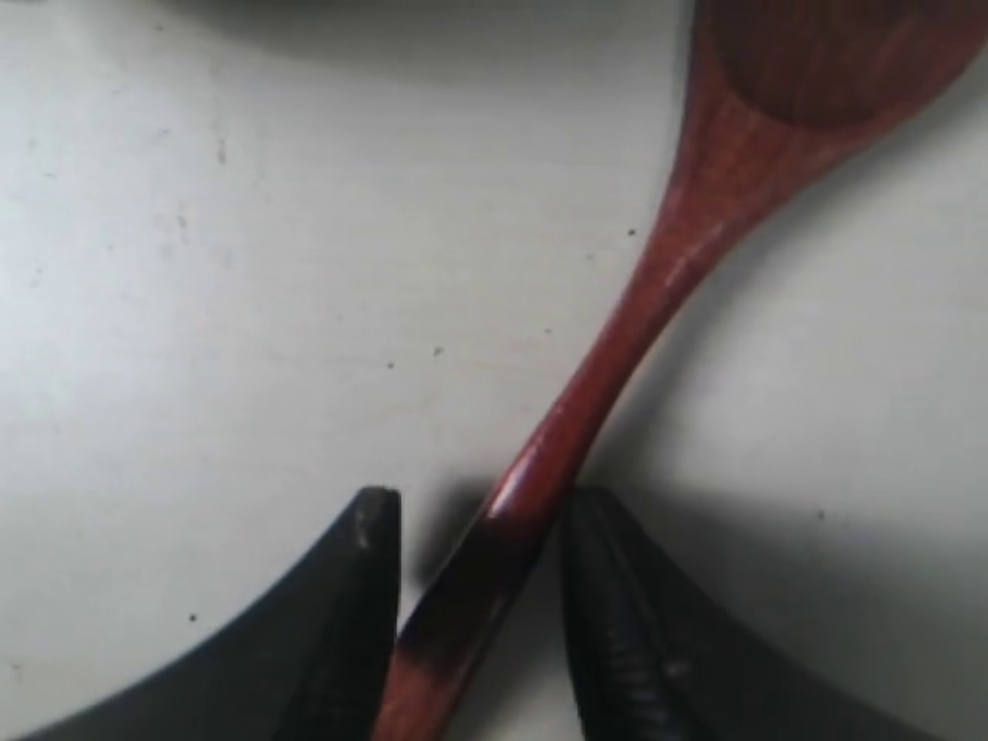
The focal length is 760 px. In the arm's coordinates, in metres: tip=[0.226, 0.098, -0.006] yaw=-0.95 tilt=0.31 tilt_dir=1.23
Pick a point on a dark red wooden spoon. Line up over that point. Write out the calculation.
Dark red wooden spoon: at (797, 81)
Going straight down, the gripper lands at: (488, 540)
Offset right in the picture: about 0.043 m
Offset up in the picture: about 0.070 m
Picture right, in the arm's axes = (cos(yaw), sin(yaw)) = (cos(-0.95), sin(-0.95)) = (0.582, -0.813)
Picture up, in the arm's axes = (-sin(yaw), cos(yaw)) = (0.813, 0.582)
Move = offset right * picture right + offset up * picture up = 0.043 * (0.582, -0.813) + 0.070 * (0.813, 0.582) = (0.082, 0.006) m
Goal = tip + move = (0.226, 0.098) + (0.082, 0.006) = (0.308, 0.104) m
Distance to move = sqrt(0.082^2 + 0.006^2) = 0.082 m
Lined up before the move (within 0.02 m)? 0.082 >= 0.02, so no
